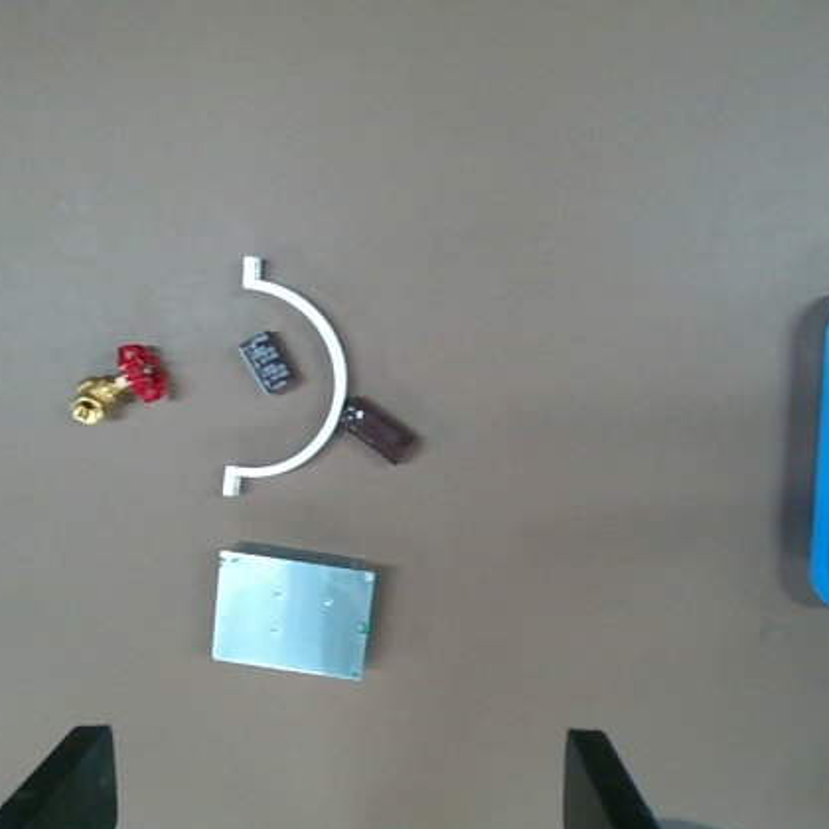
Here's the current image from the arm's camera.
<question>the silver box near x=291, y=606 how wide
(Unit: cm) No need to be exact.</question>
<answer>13 centimeters</answer>
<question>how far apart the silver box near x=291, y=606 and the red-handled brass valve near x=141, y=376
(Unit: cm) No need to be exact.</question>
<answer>23 centimeters</answer>
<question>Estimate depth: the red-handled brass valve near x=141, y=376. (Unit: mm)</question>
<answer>614 millimeters</answer>
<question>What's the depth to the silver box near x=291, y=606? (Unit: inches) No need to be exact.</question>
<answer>25 inches</answer>
